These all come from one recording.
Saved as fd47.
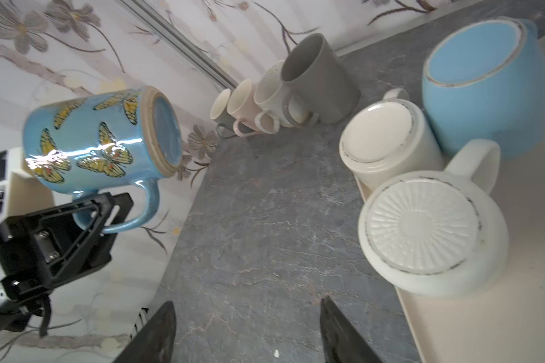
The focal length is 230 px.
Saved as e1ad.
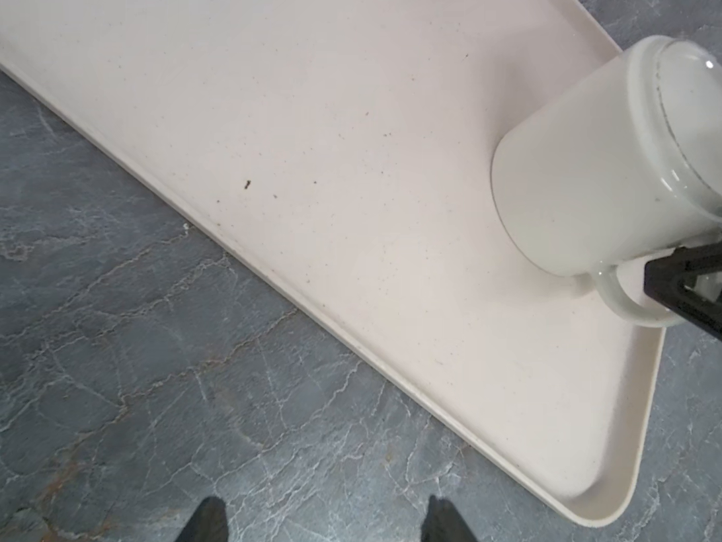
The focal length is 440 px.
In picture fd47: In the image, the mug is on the left.
